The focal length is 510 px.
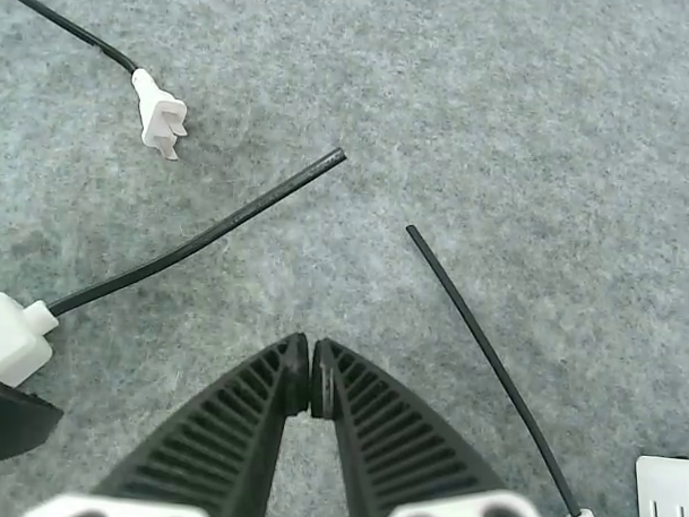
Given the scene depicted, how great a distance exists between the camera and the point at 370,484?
0.084 metres

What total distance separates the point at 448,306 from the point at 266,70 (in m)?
0.149

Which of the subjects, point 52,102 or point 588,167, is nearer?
point 52,102

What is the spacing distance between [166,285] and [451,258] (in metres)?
0.126

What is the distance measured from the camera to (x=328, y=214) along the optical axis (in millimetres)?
235

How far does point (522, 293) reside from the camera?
233 millimetres

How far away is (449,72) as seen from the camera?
0.916 ft

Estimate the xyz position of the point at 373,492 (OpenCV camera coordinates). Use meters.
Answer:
(0.005, 0.038, 0.082)

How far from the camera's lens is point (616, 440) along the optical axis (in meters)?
0.213

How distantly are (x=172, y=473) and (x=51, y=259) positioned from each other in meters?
0.157

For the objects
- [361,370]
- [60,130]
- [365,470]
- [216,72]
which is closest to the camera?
[365,470]

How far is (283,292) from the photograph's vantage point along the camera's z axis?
0.217 meters

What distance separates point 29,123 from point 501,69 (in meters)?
0.239

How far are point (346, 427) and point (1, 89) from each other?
0.236 meters

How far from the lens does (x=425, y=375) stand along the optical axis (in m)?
0.212

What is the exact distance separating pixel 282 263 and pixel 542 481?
5.46 inches

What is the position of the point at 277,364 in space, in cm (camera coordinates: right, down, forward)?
(-1.6, 2.5, 12.2)

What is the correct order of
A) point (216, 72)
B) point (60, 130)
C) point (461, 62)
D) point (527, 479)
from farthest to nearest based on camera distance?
point (461, 62) > point (216, 72) > point (60, 130) > point (527, 479)

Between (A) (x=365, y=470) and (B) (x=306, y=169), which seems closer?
(A) (x=365, y=470)

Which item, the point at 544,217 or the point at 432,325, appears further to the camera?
the point at 544,217

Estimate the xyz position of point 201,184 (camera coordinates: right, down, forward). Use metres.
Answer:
(-0.064, -0.033, 0.231)

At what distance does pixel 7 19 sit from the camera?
25.0 centimetres

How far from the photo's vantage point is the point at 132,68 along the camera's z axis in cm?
24.8
